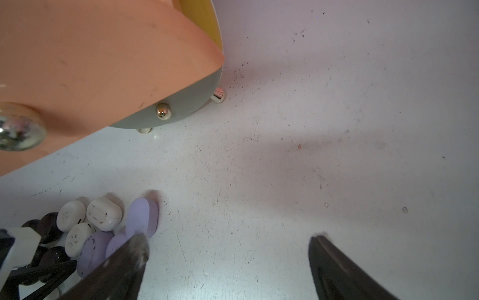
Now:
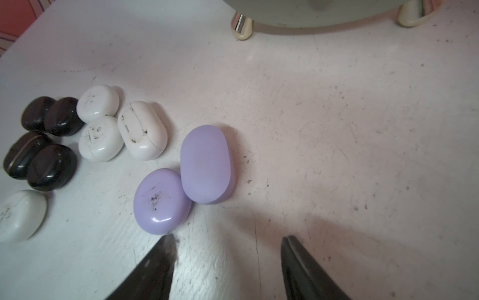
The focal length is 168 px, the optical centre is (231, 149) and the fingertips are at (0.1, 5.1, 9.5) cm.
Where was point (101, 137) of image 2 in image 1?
[78, 240]
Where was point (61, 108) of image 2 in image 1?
[46, 225]
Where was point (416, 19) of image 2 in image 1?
[219, 100]
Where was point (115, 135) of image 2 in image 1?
[87, 232]
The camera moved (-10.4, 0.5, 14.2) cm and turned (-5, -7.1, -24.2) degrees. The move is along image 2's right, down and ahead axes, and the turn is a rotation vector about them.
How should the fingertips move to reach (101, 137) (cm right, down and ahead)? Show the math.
Match in image 1: (78, 240)
Lens distortion: small, but non-square pixels can throw off triangulation
Depth by eye ≈ 17.1 cm
Right of the camera = (x - centre x) × depth / focal length = (101 - 231) × 17.1 / 168 = -13.2 cm
Down from the camera = (y - centre y) × depth / focal length = (137 - 149) × 17.1 / 168 = -1.2 cm
Offset = (right, down, depth) - fingertips = (-13.2, -1.2, 17.1) - (0.1, 5.1, 9.5) = (-13.3, -6.3, 7.6) cm
Between the fingers? no
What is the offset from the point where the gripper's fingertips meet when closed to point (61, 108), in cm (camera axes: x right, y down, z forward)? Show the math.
Match in image 1: (46, 225)
Lens distortion: small, but non-square pixels can throw off triangulation
Depth by eye ≈ 20.7 cm
Right of the camera ≈ -20.9 cm
Down from the camera ≈ -4.8 cm
Offset = (right, down, depth) - fingertips = (-20.9, -4.8, 20.7) - (0.1, 5.1, 9.5) = (-21.0, -9.9, 11.2) cm
Between the fingers? no
